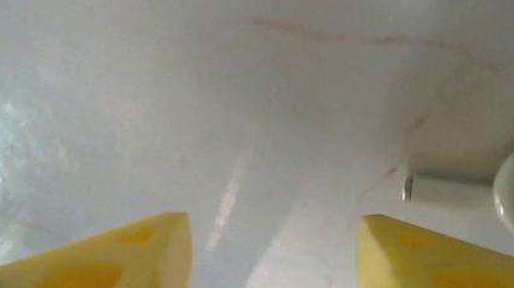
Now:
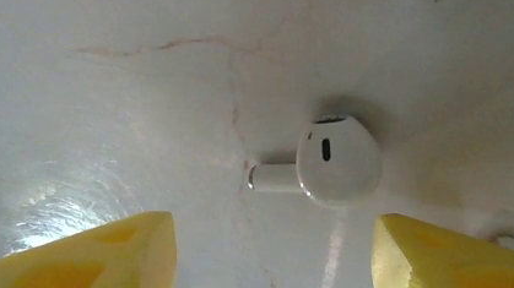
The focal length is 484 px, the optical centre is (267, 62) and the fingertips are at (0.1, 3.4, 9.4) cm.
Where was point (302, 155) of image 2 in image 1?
[511, 182]
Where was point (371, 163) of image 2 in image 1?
out of view
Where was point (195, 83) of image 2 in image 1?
[391, 84]
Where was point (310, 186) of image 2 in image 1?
out of view
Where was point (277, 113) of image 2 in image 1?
[475, 131]
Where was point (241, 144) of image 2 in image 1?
[400, 151]
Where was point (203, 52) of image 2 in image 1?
[427, 56]
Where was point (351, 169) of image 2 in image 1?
out of view
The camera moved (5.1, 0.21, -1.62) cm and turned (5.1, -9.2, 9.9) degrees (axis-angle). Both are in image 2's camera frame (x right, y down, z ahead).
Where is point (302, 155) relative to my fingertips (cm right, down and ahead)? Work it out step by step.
In image 1: (511, 182)
Lens distortion: small
Without the rotation = (511, 182) rotated by (-5.1, 9.2, -9.9) degrees = (650, 187)
Disparity in x = 650 − 302 = 348 px
Pixels from centre = 650 − 267 = 383 px
Depth = (focal length × move right − pixels from centre × move ahead) ÷ disparity = (484 × 5.1 − 383 × (-1.62)) ÷ 348 = (2468.4 − (-620.46)) ÷ 348 = 3088.86 ÷ 348 = 8.9 cm
Right of the camera = (x − centre x) × depth ÷ focal length = (302 − 267) × 8.9 ÷ 484 = 0.6 cm
Down from the camera = (y − centre y) × depth ÷ focal length = (155 − 62) × 8.9 ÷ 484 = 1.7 cm
From the fingertips = (right, down, depth) − fingertips = (0.6, 1.7, 8.9) − (0.1, 3.4, 9.4) = (0.5, -1.7, -0.5) cm
If I closed now, would that point be between the fingertips? maybe
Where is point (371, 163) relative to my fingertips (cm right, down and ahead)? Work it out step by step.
In image 1: out of view, so can't triangulate
Depth by eye ≈ 8.3 cm
Right of the camera = (x − centre x) × depth ÷ focal length = (371 − 267) × 8.3 ÷ 484 = 1.8 cm
Down from the camera = (y − centre y) × depth ÷ focal length = (163 − 62) × 8.3 ÷ 484 = 1.7 cm
From the fingertips = (right, down, depth) − fingertips = (1.8, 1.7, 8.3) − (0.1, 3.4, 9.4) = (1.7, -1.7, -1.1) cm
If I closed now, would that point be between the fingertips? no
